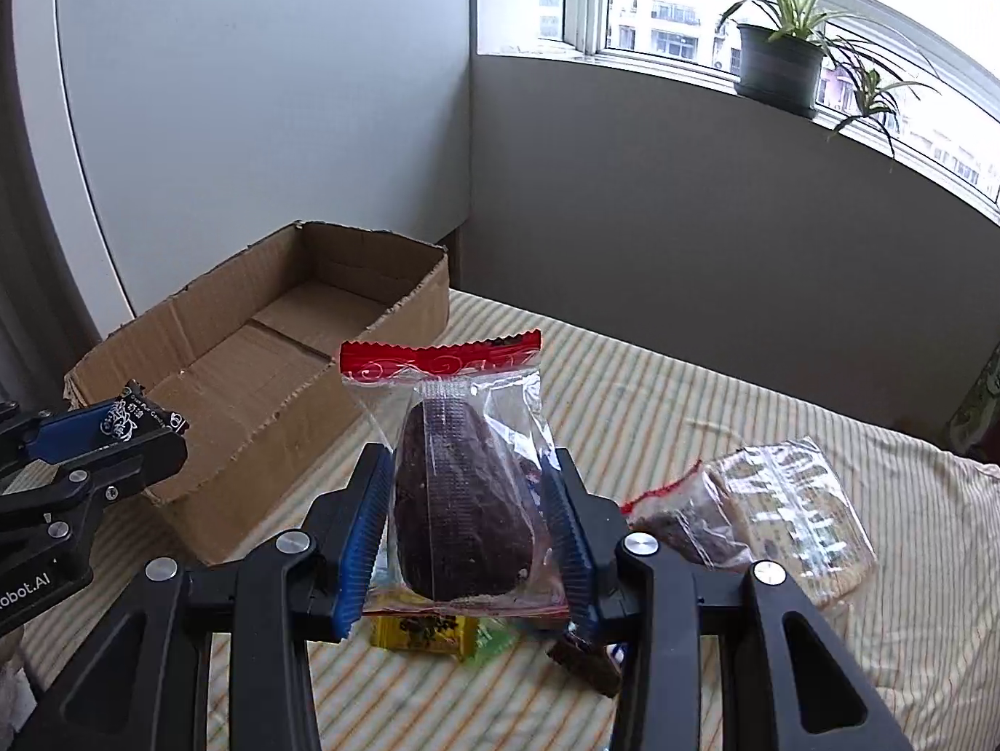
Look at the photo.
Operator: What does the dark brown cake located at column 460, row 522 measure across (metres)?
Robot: I'd estimate 0.029 m.
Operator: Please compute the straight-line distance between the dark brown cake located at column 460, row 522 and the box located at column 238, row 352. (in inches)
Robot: They're about 11.7 in apart.
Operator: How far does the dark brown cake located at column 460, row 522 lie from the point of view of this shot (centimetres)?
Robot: It's about 9.0 cm away.
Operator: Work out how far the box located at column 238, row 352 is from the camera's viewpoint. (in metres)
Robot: The depth is 0.327 m.
